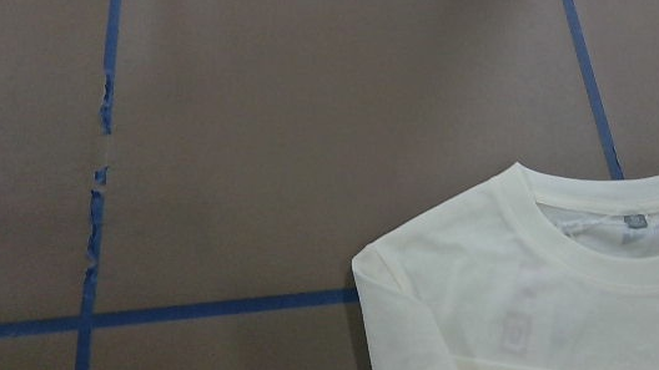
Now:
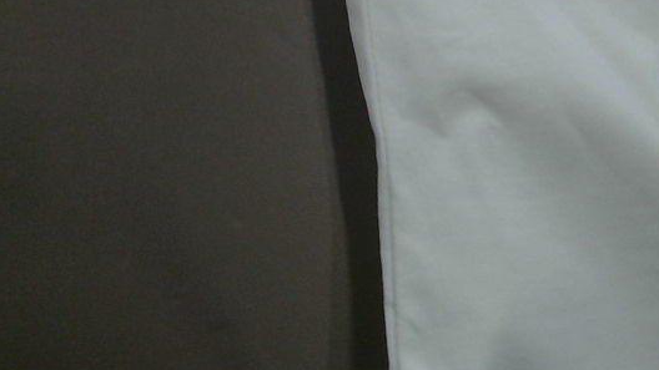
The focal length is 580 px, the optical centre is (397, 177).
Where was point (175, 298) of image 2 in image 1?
out of view
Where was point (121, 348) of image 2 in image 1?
out of view
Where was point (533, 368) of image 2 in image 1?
out of view
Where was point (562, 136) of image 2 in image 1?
out of view
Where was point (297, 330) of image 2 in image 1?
out of view
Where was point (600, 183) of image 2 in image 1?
out of view
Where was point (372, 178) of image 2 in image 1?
out of view
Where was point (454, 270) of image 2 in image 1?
out of view
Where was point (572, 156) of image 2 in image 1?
out of view
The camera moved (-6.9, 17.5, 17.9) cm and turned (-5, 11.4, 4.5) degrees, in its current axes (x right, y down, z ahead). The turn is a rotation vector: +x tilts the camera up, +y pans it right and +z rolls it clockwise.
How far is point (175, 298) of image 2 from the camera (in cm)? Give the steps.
Same point in image 1: out of view, so can't triangulate
Depth by eye ≈ 17.1 cm
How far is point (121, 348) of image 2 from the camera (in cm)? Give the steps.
Same point in image 1: out of view, so can't triangulate
Depth by eye ≈ 16.5 cm
